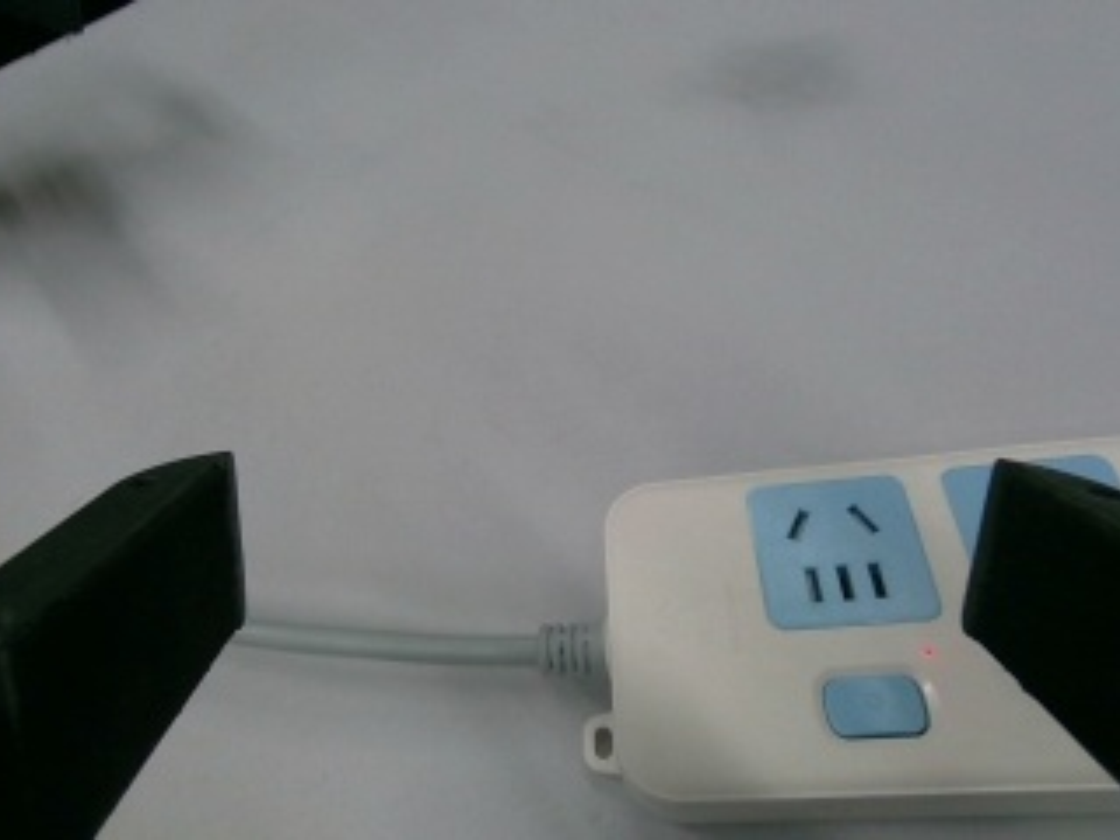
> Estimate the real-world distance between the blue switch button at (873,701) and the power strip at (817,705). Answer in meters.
0.010 meters
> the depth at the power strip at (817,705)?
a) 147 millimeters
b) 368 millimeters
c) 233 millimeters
a
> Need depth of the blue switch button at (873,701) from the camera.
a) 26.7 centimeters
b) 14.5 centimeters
b
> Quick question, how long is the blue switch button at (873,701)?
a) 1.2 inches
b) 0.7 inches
b
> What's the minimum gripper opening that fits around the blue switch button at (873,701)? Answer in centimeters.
1.1 centimeters
